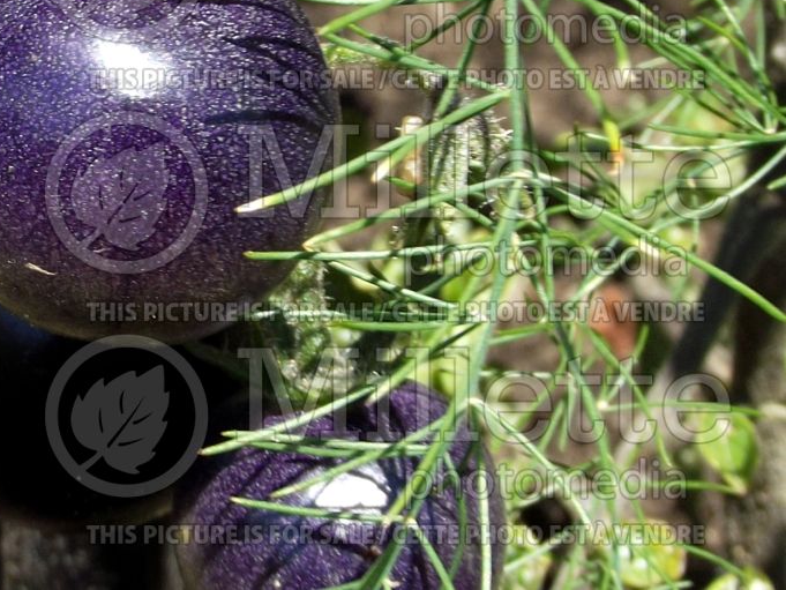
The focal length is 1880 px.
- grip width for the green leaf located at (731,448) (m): 0.01
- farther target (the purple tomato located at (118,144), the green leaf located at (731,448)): green leaf
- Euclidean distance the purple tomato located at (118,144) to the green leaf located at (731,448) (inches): 6
